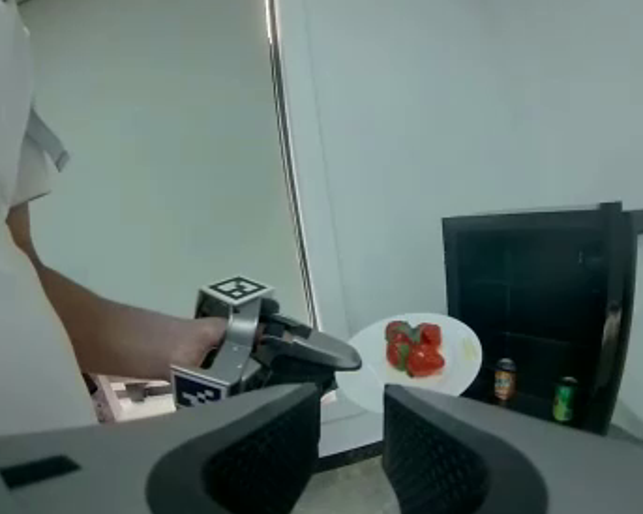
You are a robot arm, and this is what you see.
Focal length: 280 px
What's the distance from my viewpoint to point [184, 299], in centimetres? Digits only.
110.0
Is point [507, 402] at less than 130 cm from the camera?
yes
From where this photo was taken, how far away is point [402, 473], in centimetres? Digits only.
8.9
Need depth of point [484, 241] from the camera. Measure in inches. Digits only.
23.6
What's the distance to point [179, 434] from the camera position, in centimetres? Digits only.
6.8
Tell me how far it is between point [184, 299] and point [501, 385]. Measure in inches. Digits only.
46.4
